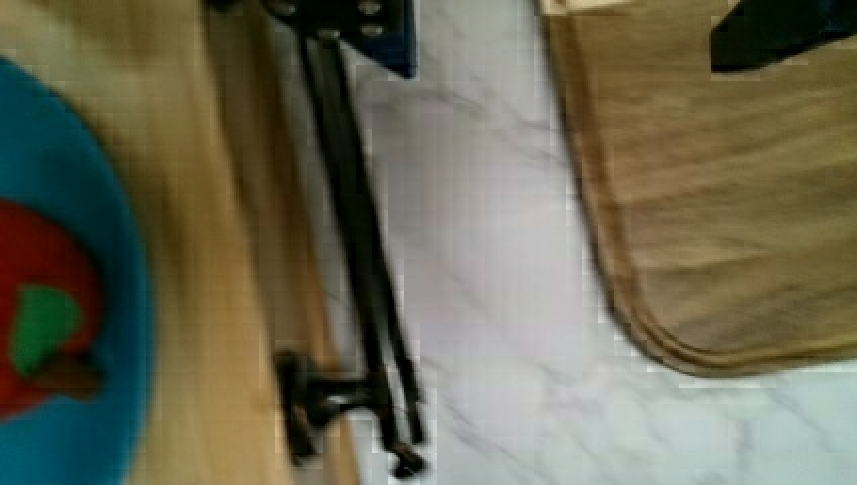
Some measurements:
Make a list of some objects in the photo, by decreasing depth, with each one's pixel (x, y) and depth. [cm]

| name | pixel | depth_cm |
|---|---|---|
| wooden cutting board | [722, 209] | 35.7 |
| wooden cutting board | [184, 102] | 26.0 |
| blue plate | [51, 164] | 25.3 |
| red toy tomato | [51, 302] | 19.6 |

